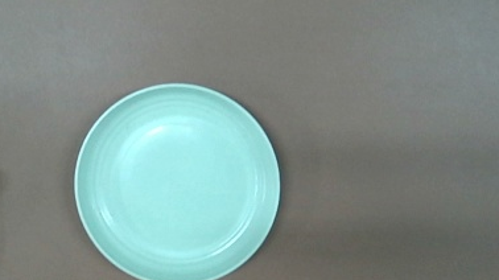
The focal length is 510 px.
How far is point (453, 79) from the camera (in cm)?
49.3
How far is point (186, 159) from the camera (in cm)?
51.3
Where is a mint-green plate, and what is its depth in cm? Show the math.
Position in the image: (178, 176)
Edges: (74, 184), (279, 184)
Size in the image = 279 − 74 = 205 px
Actual size ≈ 19.9 cm
Distance from the camera = focal length × actual size / size in the image = 510 × 19.9 / 205 = 49.5 cm
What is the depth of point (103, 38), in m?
0.50
